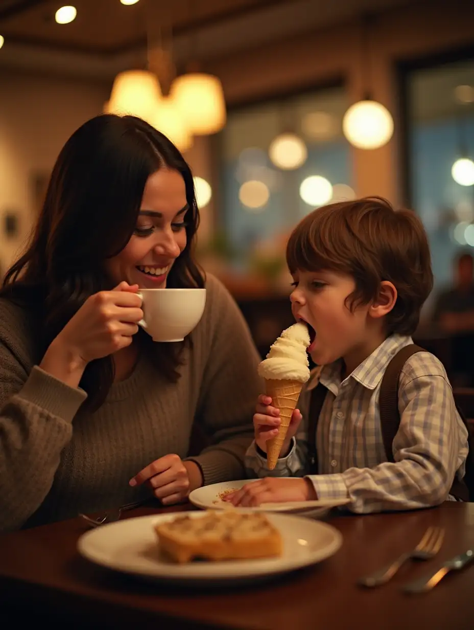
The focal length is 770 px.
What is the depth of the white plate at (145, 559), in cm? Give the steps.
Endpoints: (77, 544), (340, 548)
Actual span: about 34.2 cm
Span in the image = sqrt((340 - 77)^2 + (548 - 544)^2) = 263 px
Distance from the camera = focal length * actual span / span in the image = 770 * 34.2 / 263 = 100.1 cm
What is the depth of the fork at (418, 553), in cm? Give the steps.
Endpoints: (366, 588), (444, 529)
Actual span: about 12.9 cm
Span in the image = sqrt((444 - 366)^2 + (588 - 529)^2) = 98 px
Distance from the camera = focal length * actual span / span in the image = 770 * 12.9 / 98 = 101.4 cm
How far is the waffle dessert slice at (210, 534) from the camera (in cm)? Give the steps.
Endpoints: (157, 539), (279, 532)
Actual span: about 15.2 cm
Span in the image = sqrt((279 - 157)^2 + (539 - 532)^2) = 122 px
Distance from the camera = focal length * actual span / span in the image = 770 * 15.2 / 122 = 95.9 cm
